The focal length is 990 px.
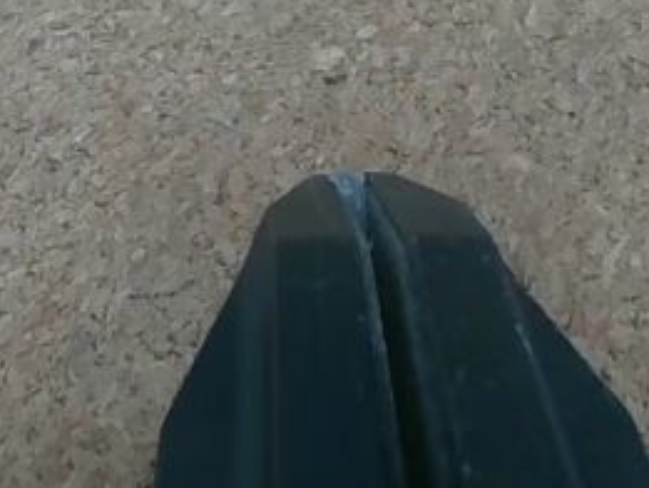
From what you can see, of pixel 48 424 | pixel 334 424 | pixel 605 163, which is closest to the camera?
pixel 334 424

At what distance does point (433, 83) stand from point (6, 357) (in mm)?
59

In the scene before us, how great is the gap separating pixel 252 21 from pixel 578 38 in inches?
1.66

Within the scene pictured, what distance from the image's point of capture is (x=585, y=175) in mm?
115

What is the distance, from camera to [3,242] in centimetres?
10.4

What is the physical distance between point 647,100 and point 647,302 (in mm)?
29

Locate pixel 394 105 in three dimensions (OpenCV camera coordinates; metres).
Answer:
(0.008, -0.017, 0.119)

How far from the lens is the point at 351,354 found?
7.2 centimetres

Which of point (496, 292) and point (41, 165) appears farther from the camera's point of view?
point (41, 165)

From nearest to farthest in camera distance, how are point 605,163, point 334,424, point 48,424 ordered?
point 334,424 < point 48,424 < point 605,163

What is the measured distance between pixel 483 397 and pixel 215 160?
53 millimetres

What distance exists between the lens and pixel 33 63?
118 millimetres

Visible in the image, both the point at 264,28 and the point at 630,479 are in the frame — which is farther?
the point at 264,28

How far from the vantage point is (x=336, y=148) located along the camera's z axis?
115 millimetres

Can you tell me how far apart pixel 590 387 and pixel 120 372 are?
0.046m

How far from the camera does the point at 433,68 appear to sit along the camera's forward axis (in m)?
0.122

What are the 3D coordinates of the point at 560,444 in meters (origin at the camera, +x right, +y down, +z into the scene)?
(0.015, 0.013, 0.067)

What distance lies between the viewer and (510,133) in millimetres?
117

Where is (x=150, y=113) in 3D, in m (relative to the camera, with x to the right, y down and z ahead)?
(-0.021, -0.016, 0.115)

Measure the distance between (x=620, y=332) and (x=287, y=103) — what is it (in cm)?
4.5

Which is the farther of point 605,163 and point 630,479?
point 605,163

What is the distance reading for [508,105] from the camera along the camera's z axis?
0.120m

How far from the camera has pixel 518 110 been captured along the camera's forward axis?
0.120 m
